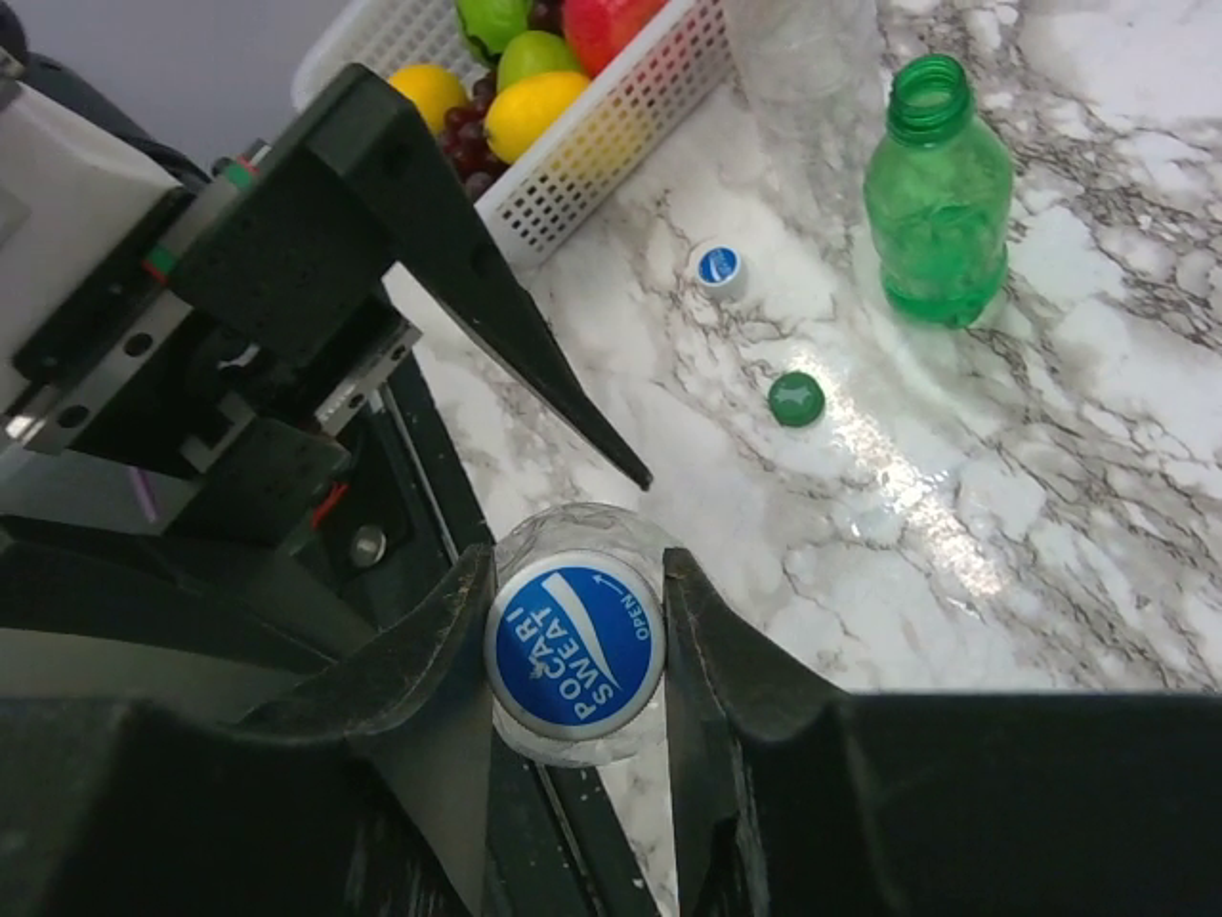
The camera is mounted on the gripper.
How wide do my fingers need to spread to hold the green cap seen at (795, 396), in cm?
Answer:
2.9
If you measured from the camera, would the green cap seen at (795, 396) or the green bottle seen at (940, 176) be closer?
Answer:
green bottle
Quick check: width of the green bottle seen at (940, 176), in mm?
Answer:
59
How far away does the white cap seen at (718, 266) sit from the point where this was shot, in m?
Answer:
0.459
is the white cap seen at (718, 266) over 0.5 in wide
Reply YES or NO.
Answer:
YES
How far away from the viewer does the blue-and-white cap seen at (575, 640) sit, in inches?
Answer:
4.6
